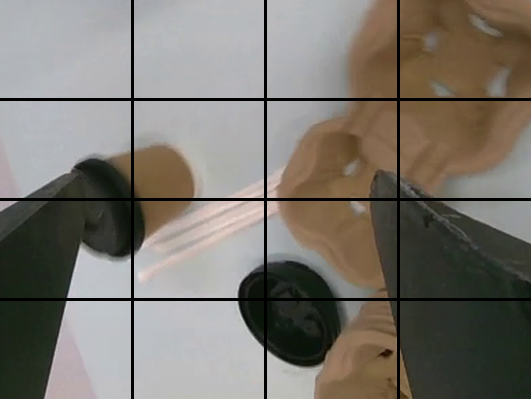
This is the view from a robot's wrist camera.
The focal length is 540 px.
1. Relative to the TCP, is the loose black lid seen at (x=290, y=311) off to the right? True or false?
True.
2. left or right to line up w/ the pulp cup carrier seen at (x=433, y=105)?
Right.
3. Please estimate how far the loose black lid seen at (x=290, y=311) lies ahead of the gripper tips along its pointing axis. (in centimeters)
8.0cm.
